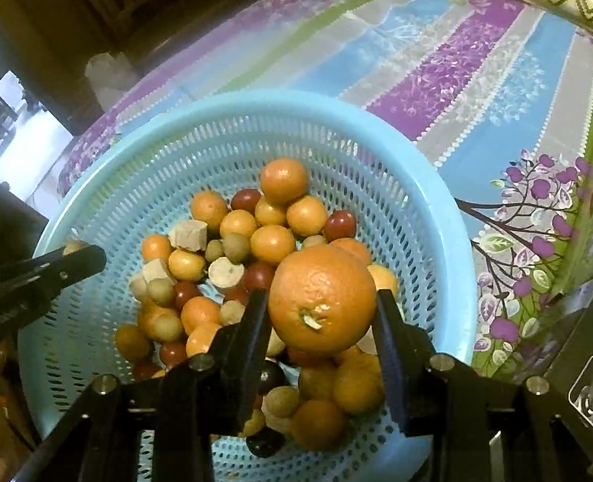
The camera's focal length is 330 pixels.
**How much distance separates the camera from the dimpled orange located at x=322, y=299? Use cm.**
10.6 centimetres

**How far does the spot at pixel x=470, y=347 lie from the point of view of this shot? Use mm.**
136 millimetres

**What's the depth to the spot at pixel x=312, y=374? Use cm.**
21.2 centimetres

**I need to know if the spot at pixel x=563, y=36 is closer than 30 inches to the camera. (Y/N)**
Y

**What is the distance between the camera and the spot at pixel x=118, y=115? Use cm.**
49.5 centimetres

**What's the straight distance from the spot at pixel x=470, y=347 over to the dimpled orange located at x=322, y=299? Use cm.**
8.7 centimetres

